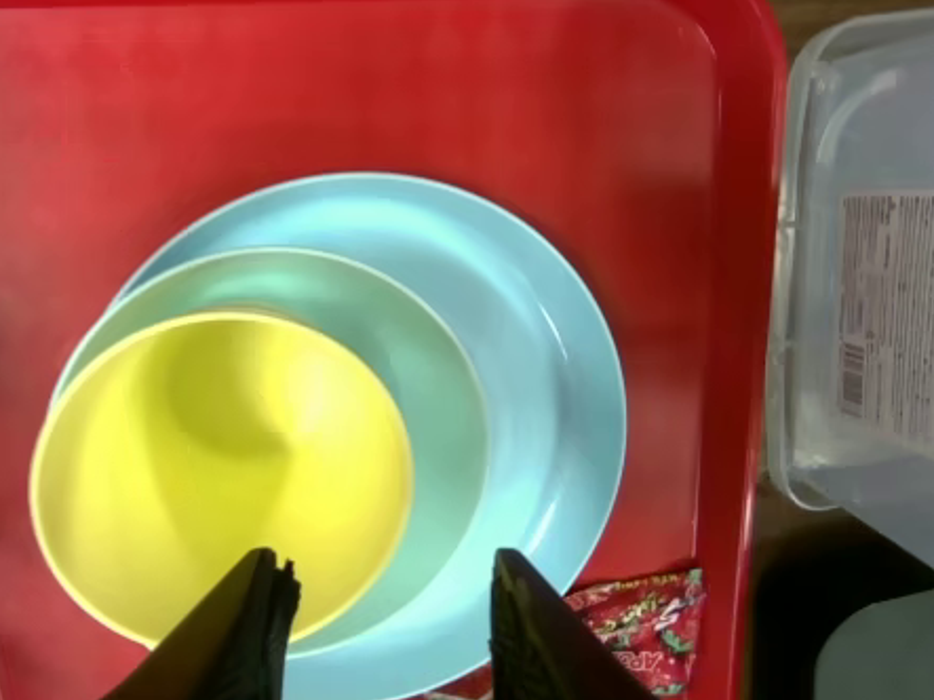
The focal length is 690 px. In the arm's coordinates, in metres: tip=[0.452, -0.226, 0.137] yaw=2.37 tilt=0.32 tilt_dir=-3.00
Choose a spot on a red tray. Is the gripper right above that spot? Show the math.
Red tray: at (26, 106)
Going straight down, the gripper lands at: (308, 365)
Gap right in the picture ≈ -0.080 m
Gap up in the picture ≈ 0.079 m
Picture right, in the arm's axes = (cos(yaw), sin(yaw)) = (cos(2.37), sin(2.37)) = (-0.717, 0.697)
Picture up, in the arm's axes = (-sin(yaw), cos(yaw)) = (-0.697, -0.717)
Move = gap right × picture right + gap up × picture up = -0.080 × (-0.717, 0.697) + 0.079 × (-0.697, -0.717) = (0.002, -0.112) m
New position = tip + move = (0.452, -0.226) + (0.002, -0.112) = (0.454, -0.338) m
Length of the move = √(0.002² + (-0.112)²) = 0.112 m
Lined up (within 0.02 m)? 0.112 ≥ 0.02, so no
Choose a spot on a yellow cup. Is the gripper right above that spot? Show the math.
Yellow cup: at (224, 448)
Going straight down, the gripper lands at: (308, 365)
Gap right in the picture ≈ -0.027 m
Gap up in the picture ≈ -0.026 m
Picture right, in the arm's axes = (cos(yaw), sin(yaw)) = (cos(2.37), sin(2.37)) = (-0.717, 0.697)
Picture up, in the arm's axes = (-sin(yaw), cos(yaw)) = (-0.697, -0.717)
Move = gap right × picture right + gap up × picture up = -0.027 × (-0.717, 0.697) + (-0.026) × (-0.697, -0.717) = (0.037, 0.000) m
New position = tip + move = (0.452, -0.226) + (0.037, 0.000) = (0.489, -0.226) m
Length of the move = √(0.037² + 0.000²) = 0.037 m
Lined up (within 0.02 m)? 0.037 ≥ 0.02, so no
